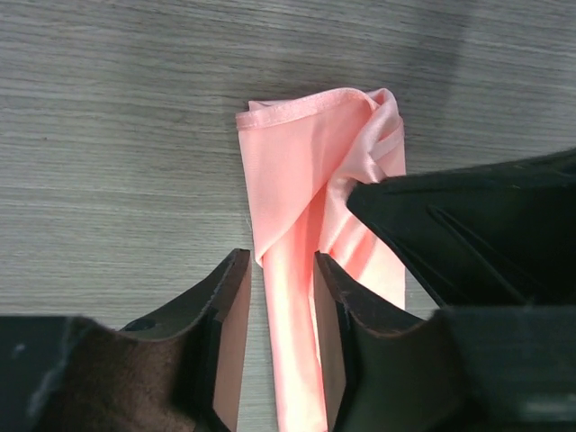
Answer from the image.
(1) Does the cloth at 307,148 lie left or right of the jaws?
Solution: right
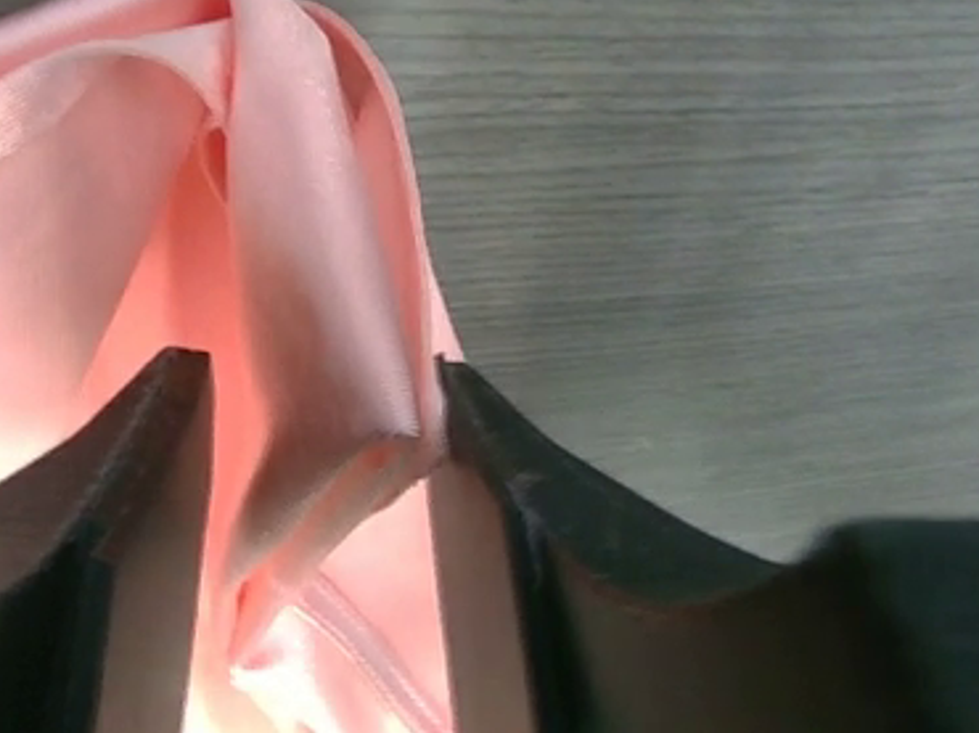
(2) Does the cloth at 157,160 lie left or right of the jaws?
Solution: left
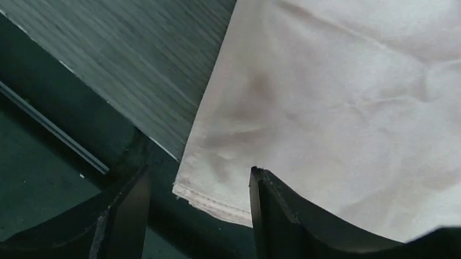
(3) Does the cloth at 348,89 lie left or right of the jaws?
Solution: right
